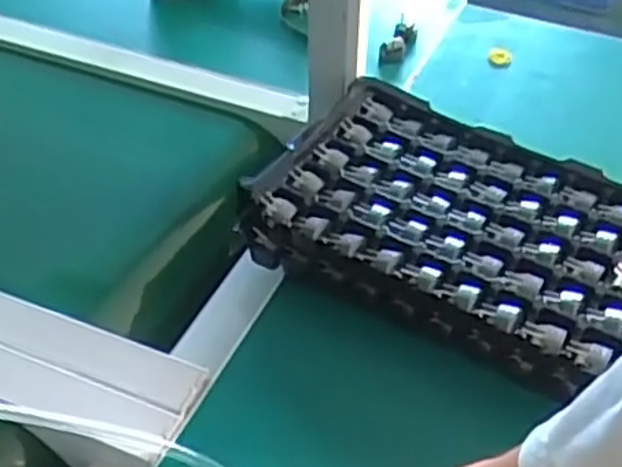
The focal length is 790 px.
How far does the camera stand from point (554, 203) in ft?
2.081

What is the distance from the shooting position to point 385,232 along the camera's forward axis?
0.616 m

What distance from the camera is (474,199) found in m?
0.643

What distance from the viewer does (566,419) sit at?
361mm

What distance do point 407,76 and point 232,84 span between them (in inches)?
8.15

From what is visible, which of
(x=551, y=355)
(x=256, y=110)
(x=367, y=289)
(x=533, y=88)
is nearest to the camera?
(x=551, y=355)

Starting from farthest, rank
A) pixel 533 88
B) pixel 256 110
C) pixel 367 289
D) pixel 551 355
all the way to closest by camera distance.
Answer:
pixel 533 88 → pixel 256 110 → pixel 367 289 → pixel 551 355

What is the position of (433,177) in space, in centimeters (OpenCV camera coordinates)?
(10.2, -4.6, 65.6)

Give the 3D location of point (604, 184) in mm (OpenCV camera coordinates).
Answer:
(243, -40, 641)

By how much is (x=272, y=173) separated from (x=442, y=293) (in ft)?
0.599

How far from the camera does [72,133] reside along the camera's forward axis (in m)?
0.958

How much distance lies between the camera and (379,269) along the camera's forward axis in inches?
23.21

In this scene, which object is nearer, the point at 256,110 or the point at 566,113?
the point at 256,110

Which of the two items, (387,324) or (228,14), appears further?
(228,14)

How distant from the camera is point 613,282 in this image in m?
0.565

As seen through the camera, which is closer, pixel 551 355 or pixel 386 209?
pixel 551 355

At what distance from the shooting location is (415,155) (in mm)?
681

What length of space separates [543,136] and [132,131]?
519 mm

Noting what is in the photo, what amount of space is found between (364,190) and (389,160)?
0.133ft

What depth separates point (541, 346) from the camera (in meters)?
0.537

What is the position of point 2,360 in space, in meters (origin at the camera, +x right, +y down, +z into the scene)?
(-0.224, 0.092, 0.592)

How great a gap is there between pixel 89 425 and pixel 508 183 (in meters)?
0.374

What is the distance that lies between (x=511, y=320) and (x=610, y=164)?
0.688 m
